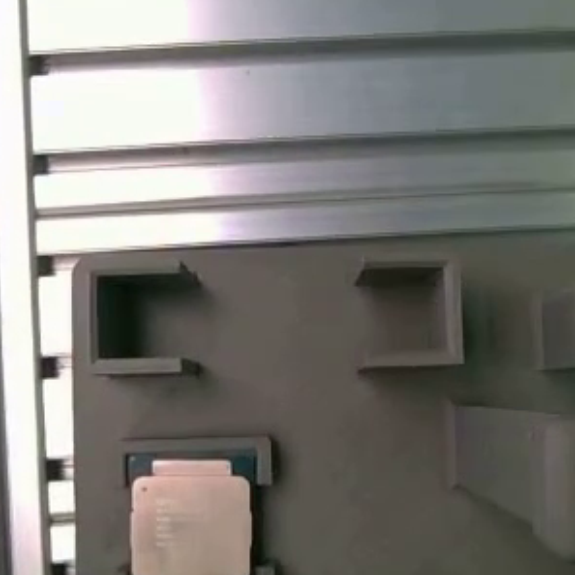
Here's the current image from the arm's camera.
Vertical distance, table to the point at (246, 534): 1.6 cm
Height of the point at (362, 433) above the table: 0.0 cm
